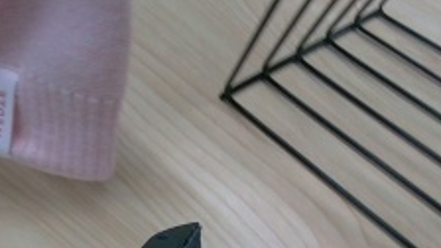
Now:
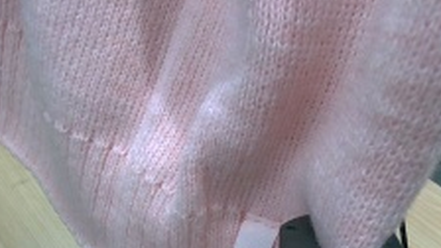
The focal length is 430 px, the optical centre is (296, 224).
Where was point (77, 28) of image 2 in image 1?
out of view
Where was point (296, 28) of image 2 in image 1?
out of view
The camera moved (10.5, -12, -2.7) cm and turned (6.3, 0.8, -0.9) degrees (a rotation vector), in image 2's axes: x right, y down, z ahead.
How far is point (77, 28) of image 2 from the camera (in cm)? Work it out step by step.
Match in image 1: out of view, so can't triangulate
Depth ≈ 11.6 cm
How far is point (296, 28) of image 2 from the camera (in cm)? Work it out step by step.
Match in image 1: out of view, so can't triangulate
Depth ≈ 9.1 cm
